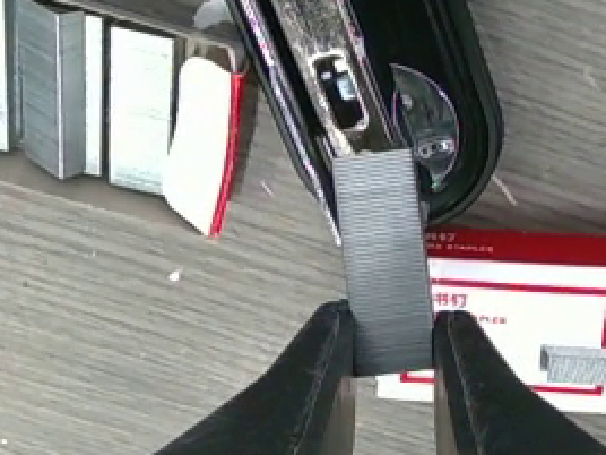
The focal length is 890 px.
Query: Depth reading at the point at [145, 182] (inches)? Round it. Don't use digits.
Result: seven inches
Query: Determine the distance from the point at [281, 12] to the point at [215, 327]. Use inches. Round it. Don't use digits.
Result: four inches
Query: So how far away from us is the point at [469, 361] in this picture (inches)? Round it. Don't use digits.
Result: five inches
Query: Which is closer: the point at [215, 327], the point at [71, 143]?
Result: the point at [71, 143]
Query: farther from camera: the point at [175, 170] or the point at [281, 12]?
Result: the point at [175, 170]
Query: What's the distance between the point at [71, 143] and the point at [469, 361] (inches)? Round it. Don't use digits.
Result: four inches
Query: The point at [421, 379] is how far from the camera (inches)? Round it. Don't use digits.
Result: seven inches
